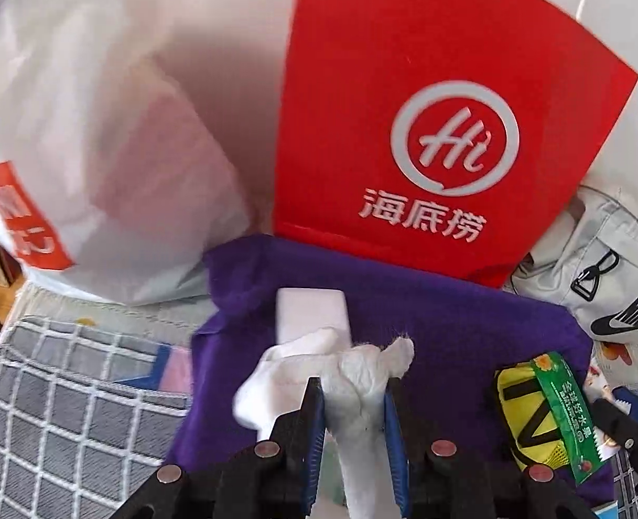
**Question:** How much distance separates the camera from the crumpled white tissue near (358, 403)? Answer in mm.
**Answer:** It's 102 mm away.

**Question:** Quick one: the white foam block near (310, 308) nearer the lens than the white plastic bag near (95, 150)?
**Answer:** Nope

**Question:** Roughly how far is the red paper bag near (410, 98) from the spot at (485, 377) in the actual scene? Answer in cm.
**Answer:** 22.8 cm

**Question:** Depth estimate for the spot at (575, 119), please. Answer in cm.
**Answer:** Around 14.9 cm.

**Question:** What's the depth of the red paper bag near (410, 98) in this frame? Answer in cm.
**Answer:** Somewhere near 16.9 cm.

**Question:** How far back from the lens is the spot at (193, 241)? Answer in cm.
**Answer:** About 21.7 cm.

